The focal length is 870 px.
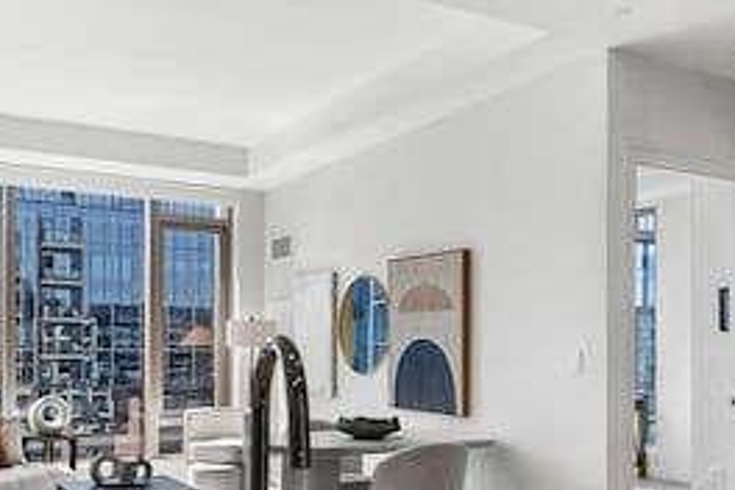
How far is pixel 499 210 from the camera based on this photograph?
4696mm

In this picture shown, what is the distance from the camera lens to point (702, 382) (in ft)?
15.8

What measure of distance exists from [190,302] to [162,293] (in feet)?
0.87

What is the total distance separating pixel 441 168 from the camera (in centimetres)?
524

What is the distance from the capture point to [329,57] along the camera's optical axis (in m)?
5.08

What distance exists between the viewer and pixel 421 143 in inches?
215

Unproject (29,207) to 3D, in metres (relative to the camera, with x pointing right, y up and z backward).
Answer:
(-2.79, 0.29, -7.18)

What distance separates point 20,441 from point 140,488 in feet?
5.75

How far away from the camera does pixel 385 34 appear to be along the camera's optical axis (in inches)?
187

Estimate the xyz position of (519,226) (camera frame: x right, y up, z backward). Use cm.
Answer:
(78, 8, -455)

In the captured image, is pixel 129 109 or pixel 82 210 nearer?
pixel 129 109

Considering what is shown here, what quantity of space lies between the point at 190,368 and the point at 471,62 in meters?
4.23

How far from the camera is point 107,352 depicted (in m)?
7.33

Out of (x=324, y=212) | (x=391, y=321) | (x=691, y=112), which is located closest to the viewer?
(x=691, y=112)

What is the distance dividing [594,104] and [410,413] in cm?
223

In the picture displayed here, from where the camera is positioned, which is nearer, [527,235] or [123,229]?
[527,235]

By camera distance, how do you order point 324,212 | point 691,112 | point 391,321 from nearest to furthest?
point 691,112, point 391,321, point 324,212

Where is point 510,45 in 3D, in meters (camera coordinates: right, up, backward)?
(0.71, 0.98, -4.49)

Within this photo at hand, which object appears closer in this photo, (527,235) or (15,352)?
(527,235)

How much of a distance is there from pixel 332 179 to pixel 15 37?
2546 mm

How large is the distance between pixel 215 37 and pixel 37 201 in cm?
323

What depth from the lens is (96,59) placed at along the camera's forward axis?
5.07 metres

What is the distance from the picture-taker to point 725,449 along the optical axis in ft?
14.7
